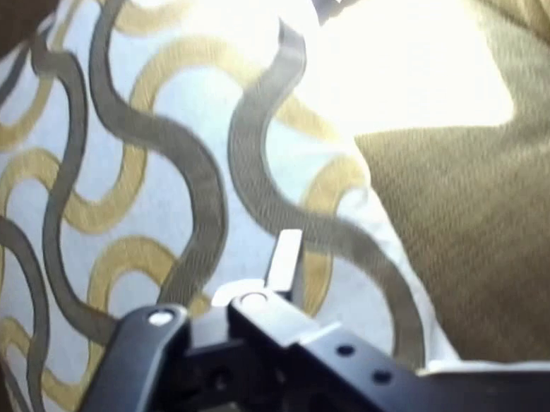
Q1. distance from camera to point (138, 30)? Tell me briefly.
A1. The camera is 13 inches from point (138, 30).

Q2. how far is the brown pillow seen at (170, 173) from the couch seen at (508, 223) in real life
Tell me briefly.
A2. Somewhere around 9 inches.

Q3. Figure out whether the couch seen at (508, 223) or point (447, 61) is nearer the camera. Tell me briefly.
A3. The couch seen at (508, 223).

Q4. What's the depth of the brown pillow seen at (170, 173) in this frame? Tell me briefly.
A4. Estimated at 12 inches.

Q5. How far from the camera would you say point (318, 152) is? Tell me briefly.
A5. Close to 12 inches.

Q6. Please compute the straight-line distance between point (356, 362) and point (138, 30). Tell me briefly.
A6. Around 12 inches.

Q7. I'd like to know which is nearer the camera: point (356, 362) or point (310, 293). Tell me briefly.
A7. Point (356, 362) is closer to the camera.

